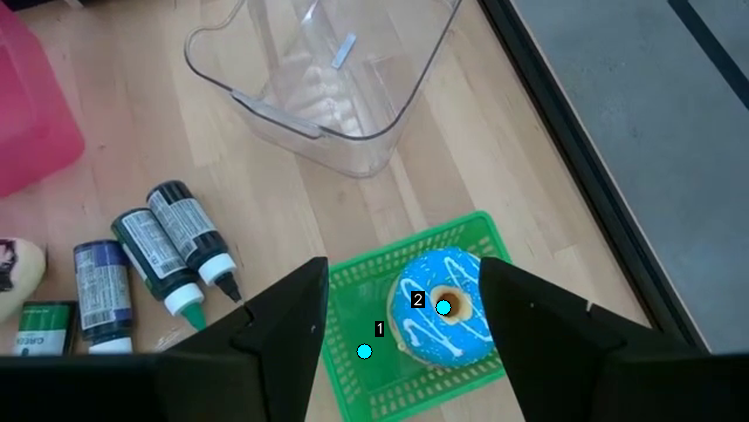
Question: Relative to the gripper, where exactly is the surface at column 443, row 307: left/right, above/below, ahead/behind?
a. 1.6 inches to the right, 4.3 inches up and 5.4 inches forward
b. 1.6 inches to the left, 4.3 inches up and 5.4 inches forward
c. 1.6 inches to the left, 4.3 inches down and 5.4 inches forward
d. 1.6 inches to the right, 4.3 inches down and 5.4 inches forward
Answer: d.

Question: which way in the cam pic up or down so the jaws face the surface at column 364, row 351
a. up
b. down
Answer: b.

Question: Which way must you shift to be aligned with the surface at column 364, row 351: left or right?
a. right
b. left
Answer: b.

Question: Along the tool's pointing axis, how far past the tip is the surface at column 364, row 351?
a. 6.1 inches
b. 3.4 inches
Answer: a.

